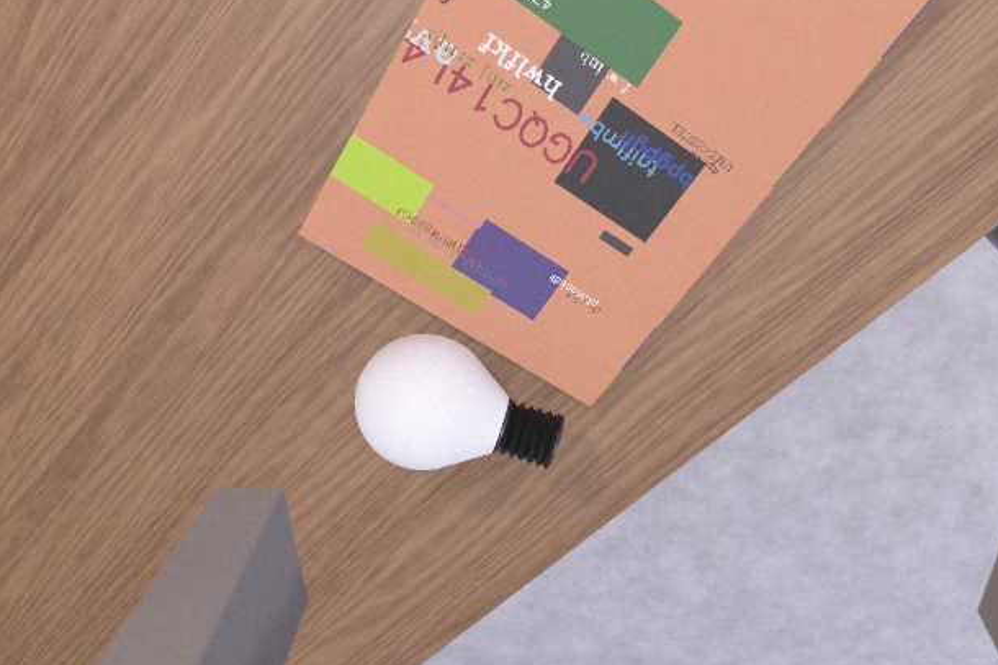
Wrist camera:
To be in line with the point at (51,213), the fingertips should slide 23.8 cm to the left.
In the comparison of the bulb at (445,408) and the point at (41,516), the gripper's nearest is the bulb at (445,408).
Seen from the wrist camera, the book at (594,140) is offset from the fingertips by 0.7 cm to the left.
With the gripper as reference, the point at (686,246) sits to the right.
